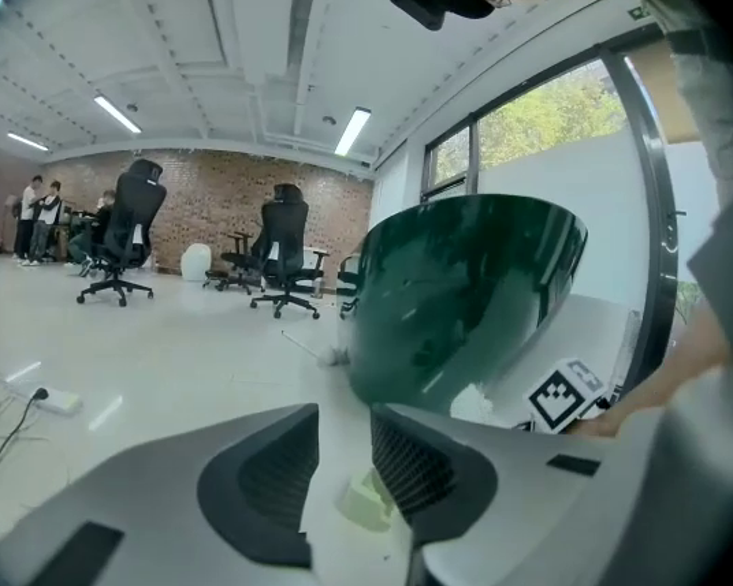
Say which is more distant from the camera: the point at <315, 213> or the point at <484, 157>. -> the point at <315, 213>
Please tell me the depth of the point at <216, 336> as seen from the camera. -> 1.23 metres
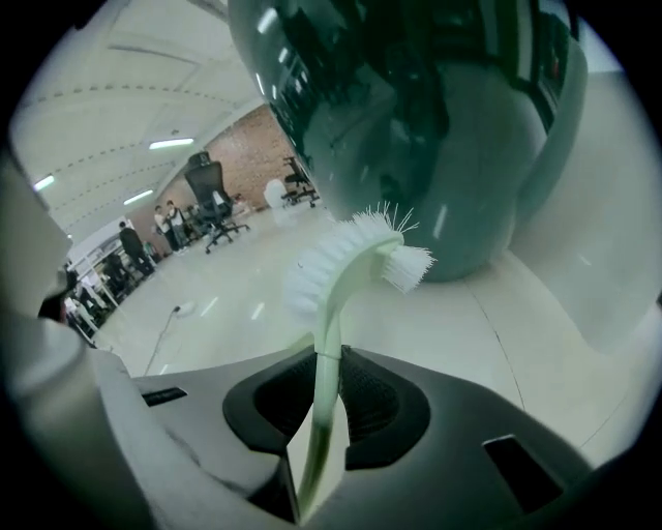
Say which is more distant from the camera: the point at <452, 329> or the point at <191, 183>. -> the point at <191, 183>
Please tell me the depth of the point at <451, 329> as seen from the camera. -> 0.30 metres
